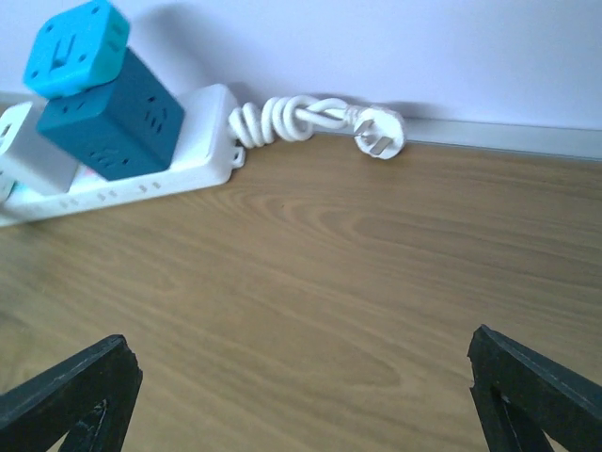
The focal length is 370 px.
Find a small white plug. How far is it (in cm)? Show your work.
Position in the image: (379, 131)
Opposite edges: (379, 106), (379, 157)
Span in pixels = 157 − 106 = 51 px
Real span ≈ 3.1 cm
Depth = focal length × real span ÷ span in pixels = 370 × 3.1 ÷ 51 = 22.5 cm
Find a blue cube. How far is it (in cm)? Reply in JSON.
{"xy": [119, 126], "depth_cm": 21.9}
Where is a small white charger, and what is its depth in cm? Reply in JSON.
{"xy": [32, 160], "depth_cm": 26.1}
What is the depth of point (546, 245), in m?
0.18
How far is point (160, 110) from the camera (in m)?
0.25
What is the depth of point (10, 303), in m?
0.29
